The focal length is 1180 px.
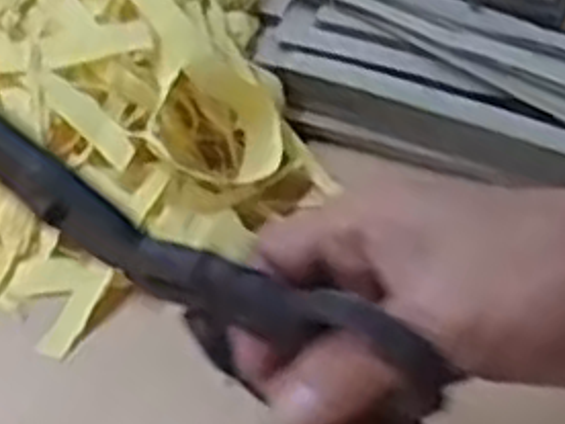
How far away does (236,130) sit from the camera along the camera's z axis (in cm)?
49.2

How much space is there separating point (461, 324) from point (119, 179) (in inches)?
8.14

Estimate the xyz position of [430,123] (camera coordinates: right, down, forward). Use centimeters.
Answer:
(6.1, -3.6, 49.2)

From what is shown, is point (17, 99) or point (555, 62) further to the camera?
point (555, 62)

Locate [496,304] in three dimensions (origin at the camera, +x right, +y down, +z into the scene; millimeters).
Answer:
(51, 22, 282)

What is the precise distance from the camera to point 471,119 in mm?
488

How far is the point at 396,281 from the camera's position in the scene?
30.8 cm

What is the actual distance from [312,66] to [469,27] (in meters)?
0.07

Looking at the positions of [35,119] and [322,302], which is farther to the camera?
[35,119]

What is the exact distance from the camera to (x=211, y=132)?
492 millimetres

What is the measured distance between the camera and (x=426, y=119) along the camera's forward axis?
49.2 cm

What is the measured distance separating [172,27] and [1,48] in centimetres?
6.8

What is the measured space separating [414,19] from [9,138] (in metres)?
0.24

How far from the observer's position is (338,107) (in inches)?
19.81

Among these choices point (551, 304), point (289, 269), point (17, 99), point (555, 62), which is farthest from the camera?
point (555, 62)

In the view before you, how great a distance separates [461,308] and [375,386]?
0.103 ft

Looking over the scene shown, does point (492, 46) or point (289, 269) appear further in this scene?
point (492, 46)

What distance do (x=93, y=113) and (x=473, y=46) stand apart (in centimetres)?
16.7

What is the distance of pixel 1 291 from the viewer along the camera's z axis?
431mm

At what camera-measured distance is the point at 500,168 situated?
1.617 ft

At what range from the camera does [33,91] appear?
0.45m

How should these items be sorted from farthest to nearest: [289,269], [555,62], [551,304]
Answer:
[555,62] > [289,269] > [551,304]

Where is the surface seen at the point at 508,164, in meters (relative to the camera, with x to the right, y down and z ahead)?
(0.093, -0.019, 0.490)
